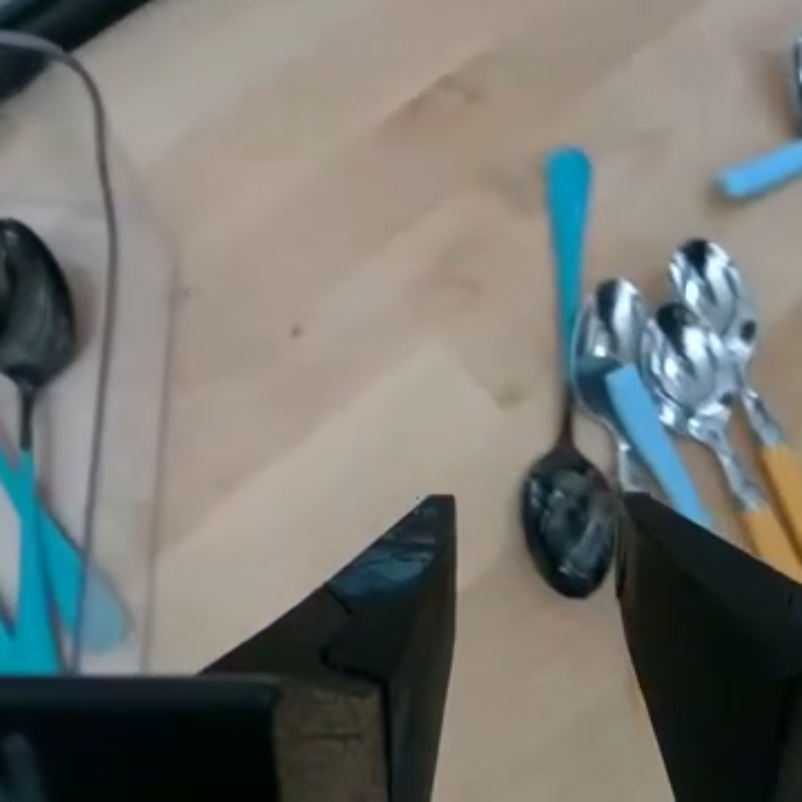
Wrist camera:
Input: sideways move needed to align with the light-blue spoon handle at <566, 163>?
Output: Right 3.9cm.
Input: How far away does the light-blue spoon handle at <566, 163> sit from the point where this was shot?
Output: Around 33.9cm.
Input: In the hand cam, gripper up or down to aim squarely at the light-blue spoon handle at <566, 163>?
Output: Up.
